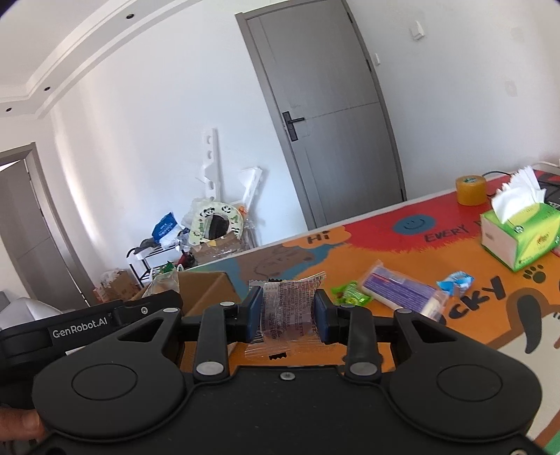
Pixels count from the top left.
> What is the distance between the camera and the spot at pixel (381,211)? Reply in plain English.
The spot at pixel (381,211) sits 61.2 cm from the camera.
> Where in the image can you see a blue packet?
(457,281)
> Is the colourful table mat at (385,241) in front of the spot at pixel (273,253), as seen from the camera?
Yes.
> How far back from the lens is the green packet? Reply in plain English.
The camera sees the green packet at a depth of 33.4 cm.
> Judging by depth only, is the spot at pixel (333,354) nearer to the viewer than the spot at pixel (308,78)?
Yes.
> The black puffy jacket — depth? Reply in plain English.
The camera can't see the black puffy jacket from here.
> Depth reading at the yellow tape roll? Reply in plain English.
The yellow tape roll appears at a camera distance of 46.1 cm.
